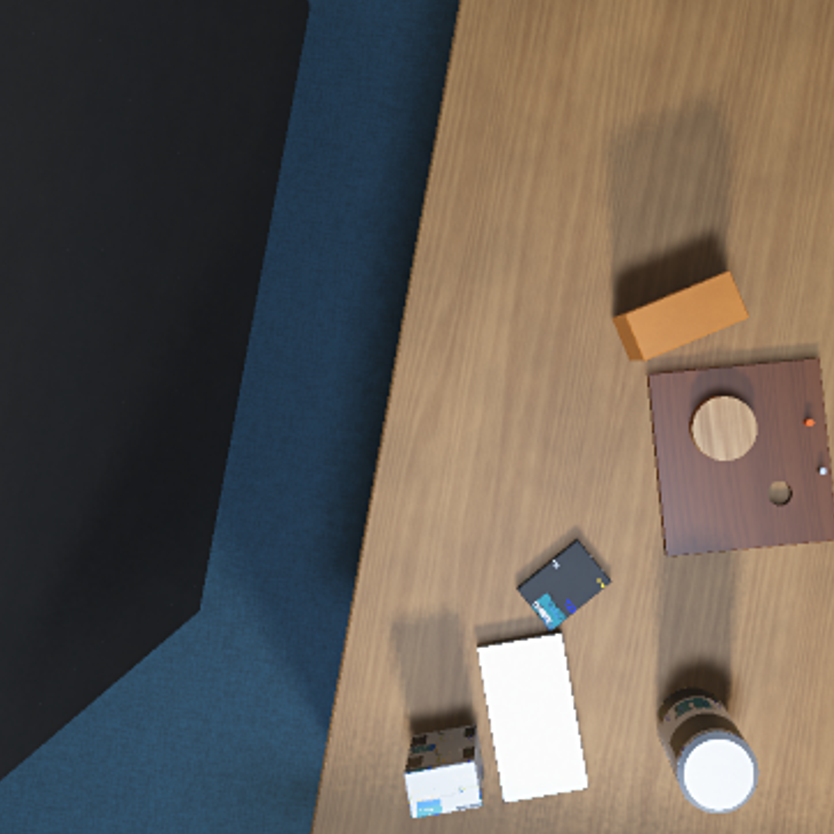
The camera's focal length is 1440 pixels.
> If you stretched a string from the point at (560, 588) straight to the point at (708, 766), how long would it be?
Around 17.9 centimetres.
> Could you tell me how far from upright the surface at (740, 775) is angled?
Around 88°.
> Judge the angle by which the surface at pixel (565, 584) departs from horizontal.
Around 0°.
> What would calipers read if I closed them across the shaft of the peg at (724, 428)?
Around 4.6 centimetres.
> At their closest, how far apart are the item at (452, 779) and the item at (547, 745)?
Around 1.1 centimetres.
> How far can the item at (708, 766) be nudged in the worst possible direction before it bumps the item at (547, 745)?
Around 5.7 centimetres.
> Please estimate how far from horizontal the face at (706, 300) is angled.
Around 0°.
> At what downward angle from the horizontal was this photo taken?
Around 86°.
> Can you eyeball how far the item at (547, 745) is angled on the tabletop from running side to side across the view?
Around 80°.
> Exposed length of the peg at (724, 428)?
Around 2.2 centimetres.
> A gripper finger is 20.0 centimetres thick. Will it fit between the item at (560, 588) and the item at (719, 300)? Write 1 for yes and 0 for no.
0
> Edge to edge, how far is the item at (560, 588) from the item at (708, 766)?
Around 9.2 centimetres.
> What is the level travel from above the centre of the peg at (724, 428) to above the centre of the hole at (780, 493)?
Around 6.5 centimetres.
